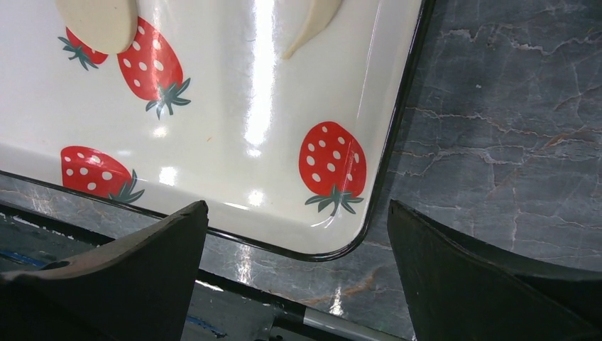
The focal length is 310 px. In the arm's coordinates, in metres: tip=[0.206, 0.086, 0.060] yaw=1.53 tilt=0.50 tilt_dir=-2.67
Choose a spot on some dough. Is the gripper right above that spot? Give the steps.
Dough: pixel (101, 20)
Where the gripper would land: (318, 164)
Offset right in the picture: about -0.135 m
Offset up in the picture: about 0.083 m
Picture right, in the arm's axes = (cos(yaw), sin(yaw)) = (cos(1.53), sin(1.53)) = (0.041, 0.999)
Picture up, in the arm's axes = (-sin(yaw), cos(yaw)) = (-0.999, 0.041)
Move = offset right * picture right + offset up * picture up = -0.135 * (0.041, 0.999) + 0.083 * (-0.999, 0.041) = (-0.088, -0.131) m
Goal = tip + move = (0.206, 0.086) + (-0.088, -0.131) = (0.118, -0.045) m
Length of the move = sqrt((-0.088)^2 + (-0.131)^2) = 0.158 m
Lined up (within 0.02 m)? 0.158 >= 0.02, so no
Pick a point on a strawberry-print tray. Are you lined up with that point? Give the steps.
Strawberry-print tray: pixel (189, 118)
Where the gripper would land: (318, 164)
Offset right in the picture: about -0.089 m
Offset up in the picture: about 0.023 m
Picture right, in the arm's axes = (cos(yaw), sin(yaw)) = (cos(1.53), sin(1.53)) = (0.041, 0.999)
Picture up, in the arm's axes = (-sin(yaw), cos(yaw)) = (-0.999, 0.041)
Move = offset right * picture right + offset up * picture up = -0.089 * (0.041, 0.999) + 0.023 * (-0.999, 0.041) = (-0.027, -0.088) m
Goal = tip + move = (0.206, 0.086) + (-0.027, -0.088) = (0.179, -0.002) m
Length of the move = sqrt((-0.027)^2 + (-0.088)^2) = 0.092 m
Lined up (within 0.02 m)? 0.092 >= 0.02, so no
